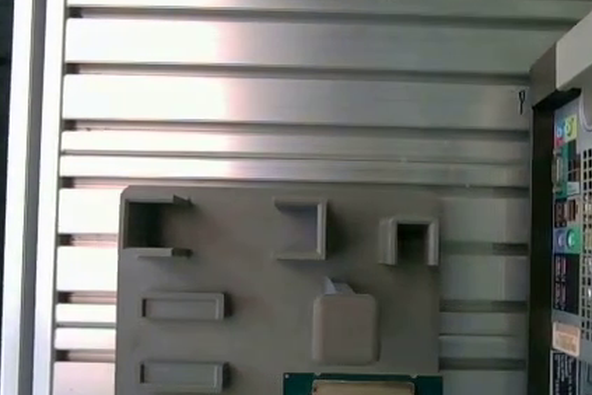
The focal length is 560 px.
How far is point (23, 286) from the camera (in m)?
0.382
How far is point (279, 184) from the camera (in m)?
0.386
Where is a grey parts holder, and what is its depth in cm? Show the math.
Pixel: (251, 286)
Opposite edges: (118, 337), (437, 344)
Size in the image = √((437 − 118)² + (344 − 337)²) = 319 px
Physical size ≈ 21.6 cm
Distance = focal length × physical size ÷ size in the image = 560 × 21.6 ÷ 319 = 37.9 cm
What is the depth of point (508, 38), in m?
0.390
